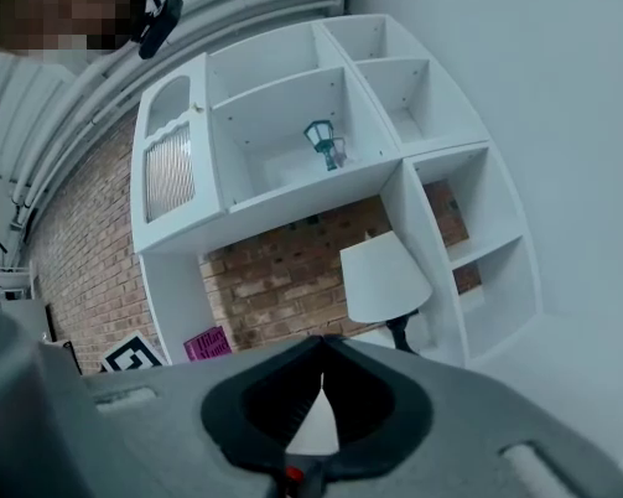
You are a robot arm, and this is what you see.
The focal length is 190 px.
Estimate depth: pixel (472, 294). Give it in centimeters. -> 52.6 centimeters.
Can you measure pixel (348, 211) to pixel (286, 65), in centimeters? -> 66.7 centimeters.
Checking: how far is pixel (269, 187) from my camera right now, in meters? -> 0.627 meters.
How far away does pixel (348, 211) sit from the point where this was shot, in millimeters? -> 678 millimeters.
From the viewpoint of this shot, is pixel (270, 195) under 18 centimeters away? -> No.
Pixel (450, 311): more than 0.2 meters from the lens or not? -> Yes.
